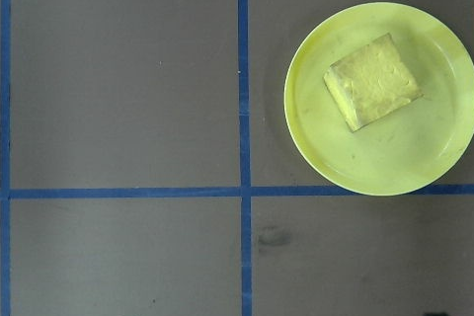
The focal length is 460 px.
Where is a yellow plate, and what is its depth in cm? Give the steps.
Pixel: (399, 153)
Edge pixels: (382, 2), (382, 195)
Span in the image = 195 - 2 = 193 px
Real span ≈ 18.3 cm
Depth = focal length * real span / span in the image = 460 * 18.3 / 193 = 43.6 cm
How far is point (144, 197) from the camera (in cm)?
45.6
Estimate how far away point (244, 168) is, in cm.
45.3
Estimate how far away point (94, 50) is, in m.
0.46
